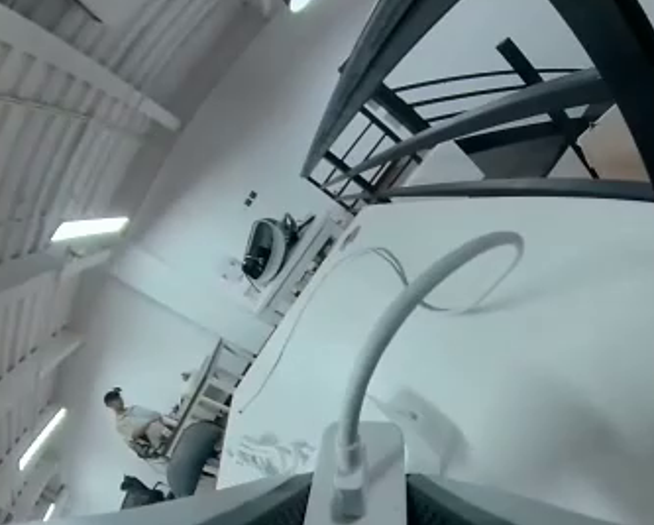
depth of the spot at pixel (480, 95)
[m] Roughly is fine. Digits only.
2.9
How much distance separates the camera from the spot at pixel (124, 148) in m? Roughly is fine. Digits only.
3.2
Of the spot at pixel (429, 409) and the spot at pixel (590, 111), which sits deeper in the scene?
spot at pixel (590, 111)
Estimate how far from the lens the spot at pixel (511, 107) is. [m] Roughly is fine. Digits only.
0.4
